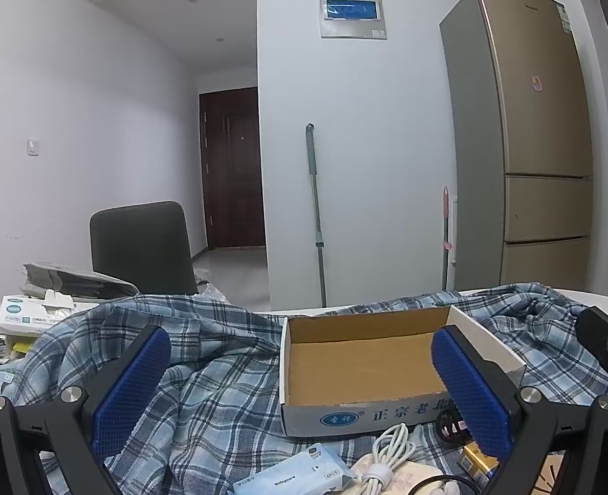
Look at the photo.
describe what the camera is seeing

Gripper fingers with blue pads frame a cluttered, cloth-covered table with an open cardboard box, a white cable and packets, with a chair, a fridge and a dark door behind.

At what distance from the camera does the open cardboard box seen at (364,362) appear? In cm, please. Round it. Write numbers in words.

thirty-six centimetres

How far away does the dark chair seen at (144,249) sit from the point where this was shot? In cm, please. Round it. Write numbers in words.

ninety-six centimetres

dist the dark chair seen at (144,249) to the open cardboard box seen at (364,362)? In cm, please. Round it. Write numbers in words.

eighty-six centimetres

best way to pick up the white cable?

Grip it around the wrapped middle of the bundle so the loops don't come loose.

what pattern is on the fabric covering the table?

blue, white and dark plaid

